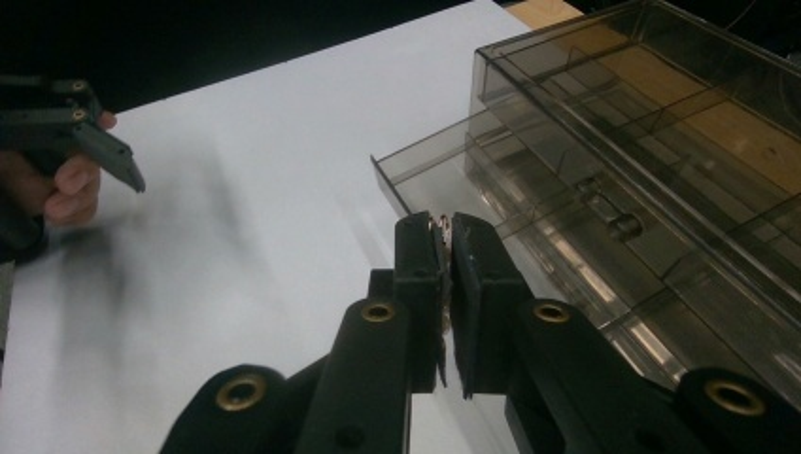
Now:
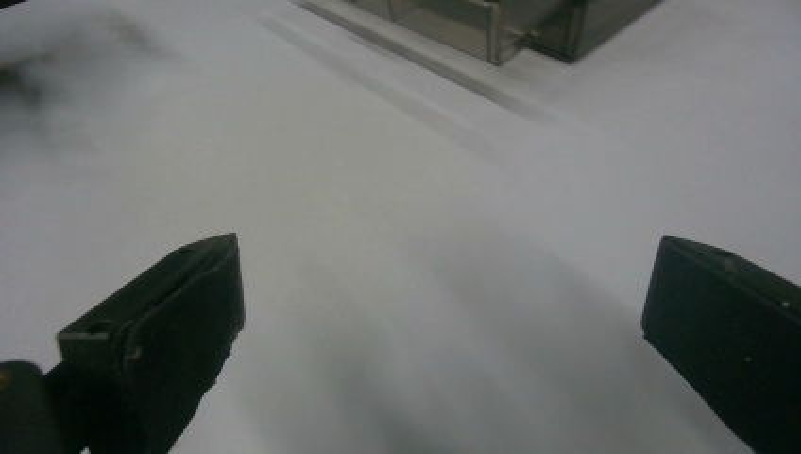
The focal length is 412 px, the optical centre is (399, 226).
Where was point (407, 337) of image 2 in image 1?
out of view
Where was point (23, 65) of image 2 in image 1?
[117, 224]
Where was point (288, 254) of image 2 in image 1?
out of view
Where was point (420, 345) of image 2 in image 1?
out of view
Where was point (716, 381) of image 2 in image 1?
on the gripper
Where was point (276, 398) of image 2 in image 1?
out of view
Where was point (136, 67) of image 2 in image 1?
[219, 271]
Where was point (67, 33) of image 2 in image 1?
[164, 179]
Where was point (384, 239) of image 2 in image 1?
out of view
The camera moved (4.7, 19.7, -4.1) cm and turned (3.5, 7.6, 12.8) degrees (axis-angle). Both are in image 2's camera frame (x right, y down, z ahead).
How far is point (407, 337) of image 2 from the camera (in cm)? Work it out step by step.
In image 1: out of view, so can't triangulate
Estimated depth ≈ 15.2 cm
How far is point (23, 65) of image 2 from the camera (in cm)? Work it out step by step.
In image 1: (117, 224)
Lens distortion: small
Without the rotation = (117, 224) rotated by (-3.5, -7.6, -12.8) degrees = (37, 327)
Shift in y = 327 - 65 = 262 px
Pixels from centre = 327 - 226 = 101 px
Depth = (focal length × move down - pixels from centre × move ahead) / shift = (412 × 19.7 - 101 × (-4.1)) / 262 = (8116.4 - (-414.1)) / 262 = 8530.5 / 262 = 32.6 cm
